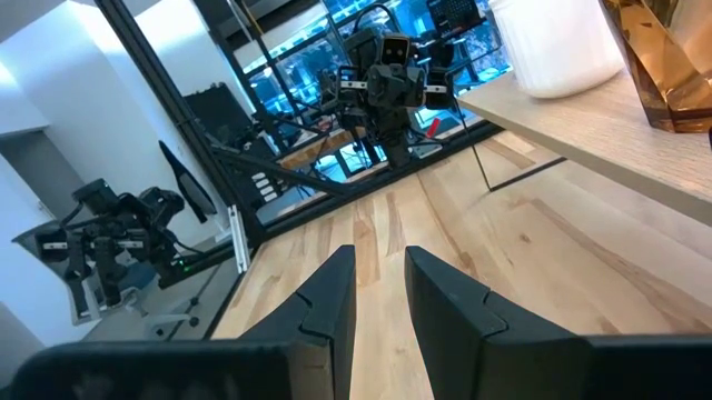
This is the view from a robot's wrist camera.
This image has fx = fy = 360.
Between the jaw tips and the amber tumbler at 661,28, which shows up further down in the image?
the jaw tips
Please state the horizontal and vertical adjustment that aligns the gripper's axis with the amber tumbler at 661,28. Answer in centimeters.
right: 13, up: 7
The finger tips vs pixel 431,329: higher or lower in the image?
higher
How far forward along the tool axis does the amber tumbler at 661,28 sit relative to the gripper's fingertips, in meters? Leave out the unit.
0.09
